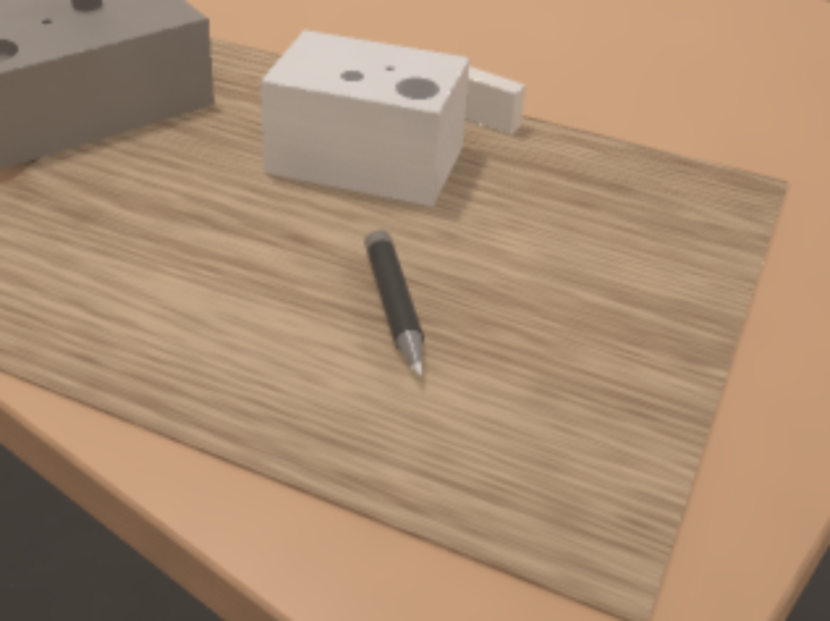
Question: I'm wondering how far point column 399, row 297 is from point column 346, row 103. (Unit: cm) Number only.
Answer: 10.8

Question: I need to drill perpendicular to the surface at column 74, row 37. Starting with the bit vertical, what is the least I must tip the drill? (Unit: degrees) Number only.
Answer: 1

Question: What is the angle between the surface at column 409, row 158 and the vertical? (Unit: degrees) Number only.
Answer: 0

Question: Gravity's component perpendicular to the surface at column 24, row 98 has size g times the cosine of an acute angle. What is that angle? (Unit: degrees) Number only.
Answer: 90

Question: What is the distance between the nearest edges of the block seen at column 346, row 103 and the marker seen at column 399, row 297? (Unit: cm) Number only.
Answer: 4.0

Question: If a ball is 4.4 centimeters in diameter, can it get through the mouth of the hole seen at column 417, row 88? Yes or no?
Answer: no

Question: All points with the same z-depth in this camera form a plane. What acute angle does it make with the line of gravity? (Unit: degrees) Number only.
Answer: 40

